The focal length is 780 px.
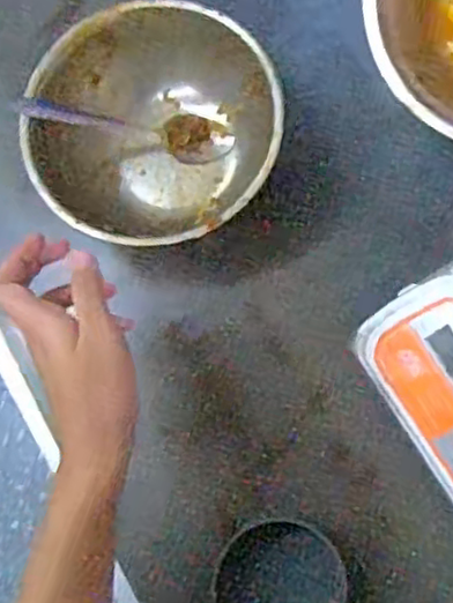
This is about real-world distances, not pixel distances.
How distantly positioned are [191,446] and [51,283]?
0.173 meters

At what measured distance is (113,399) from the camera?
0.432 m

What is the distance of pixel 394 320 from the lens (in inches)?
21.38

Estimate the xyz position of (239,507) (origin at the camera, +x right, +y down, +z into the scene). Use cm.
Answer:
(1.0, 14.9, 57.6)

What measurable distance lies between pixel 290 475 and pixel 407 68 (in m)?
0.301

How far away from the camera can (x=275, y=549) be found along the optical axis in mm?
567

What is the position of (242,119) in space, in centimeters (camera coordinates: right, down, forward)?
(1.3, -14.6, 62.4)

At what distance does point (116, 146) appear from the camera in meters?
0.645

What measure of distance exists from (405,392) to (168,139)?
278mm

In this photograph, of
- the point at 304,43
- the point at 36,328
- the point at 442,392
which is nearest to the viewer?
the point at 36,328

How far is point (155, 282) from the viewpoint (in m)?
0.618

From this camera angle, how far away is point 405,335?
21.20 inches

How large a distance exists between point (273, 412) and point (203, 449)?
0.192 feet

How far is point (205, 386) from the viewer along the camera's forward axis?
60.7 cm

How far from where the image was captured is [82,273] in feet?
1.456

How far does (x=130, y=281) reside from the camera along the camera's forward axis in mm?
613

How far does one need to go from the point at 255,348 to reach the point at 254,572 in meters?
0.162

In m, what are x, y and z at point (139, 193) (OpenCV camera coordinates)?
(-0.071, -0.089, 0.646)

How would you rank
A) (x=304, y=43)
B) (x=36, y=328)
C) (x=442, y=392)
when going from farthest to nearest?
(x=304, y=43) → (x=442, y=392) → (x=36, y=328)

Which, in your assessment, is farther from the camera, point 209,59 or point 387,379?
point 209,59

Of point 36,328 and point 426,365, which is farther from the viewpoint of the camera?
point 426,365

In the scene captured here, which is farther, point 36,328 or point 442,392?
point 442,392
